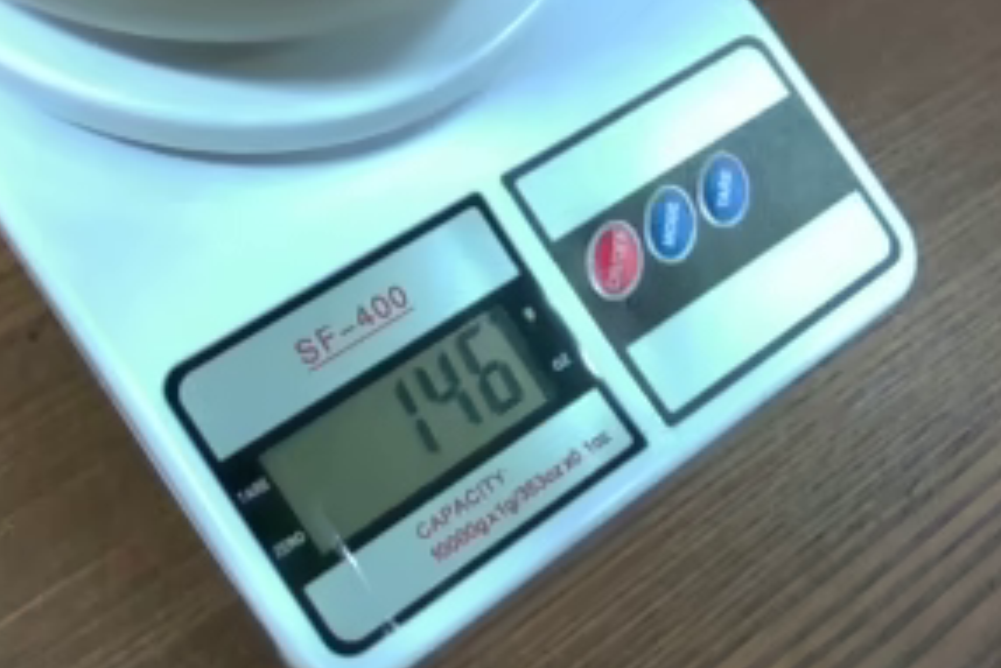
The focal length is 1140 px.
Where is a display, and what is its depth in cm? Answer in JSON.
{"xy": [421, 417], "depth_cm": 19.7}
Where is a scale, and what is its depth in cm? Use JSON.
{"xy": [446, 250], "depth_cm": 20.5}
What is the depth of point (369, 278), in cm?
20.0
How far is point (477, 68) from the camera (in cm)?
20.7
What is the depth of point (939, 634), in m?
0.226
